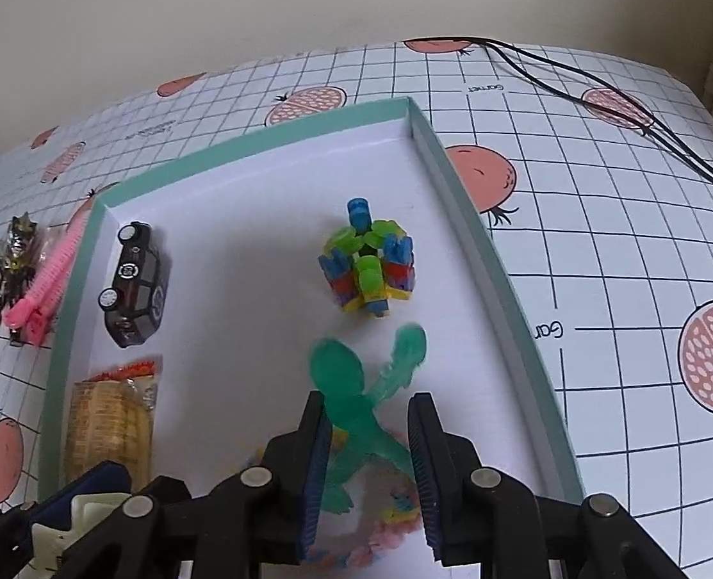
What distance separates the spot at pixel (663, 182) from the camera (cm)? A rough figure will do. Leave out the unit. Answer: 20
The spot at pixel (445, 276) is how far from the camera (cm)? A rough figure will do. Leave out the unit. Answer: 19
Please report the distance between the lens and the spot at pixel (585, 299). In cm, please. A rough figure will do. Leave out the unit. Answer: 17
